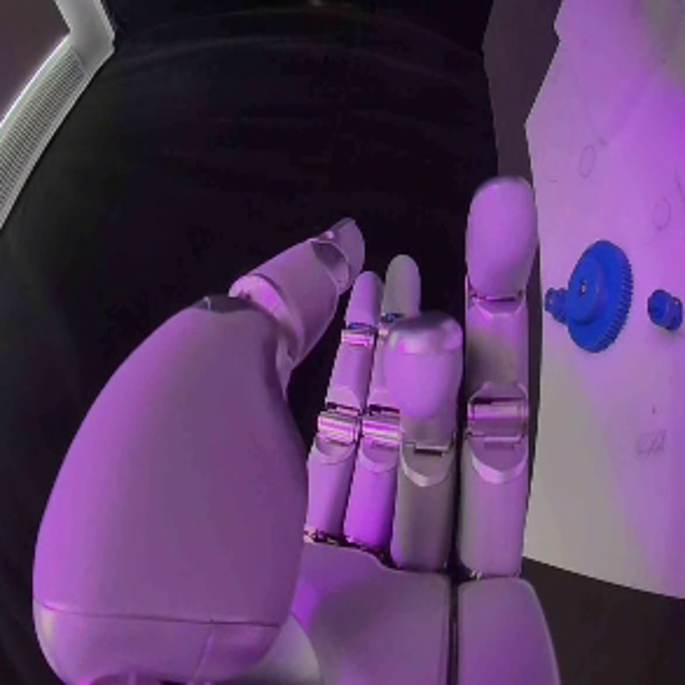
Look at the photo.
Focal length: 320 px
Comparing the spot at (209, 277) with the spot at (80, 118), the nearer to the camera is the spot at (209, 277).
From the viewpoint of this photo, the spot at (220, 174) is 64.0 cm away.
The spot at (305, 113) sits 68.1 cm from the camera.
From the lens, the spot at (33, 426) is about 47.1 cm away.
